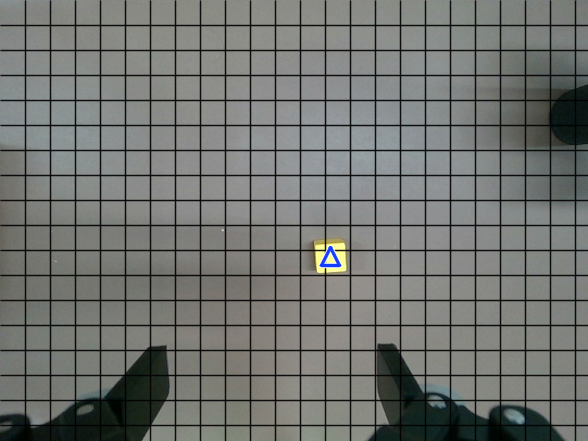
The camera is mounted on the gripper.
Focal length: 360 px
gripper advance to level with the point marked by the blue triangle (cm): 42.8
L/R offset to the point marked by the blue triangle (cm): 7.2 to the right
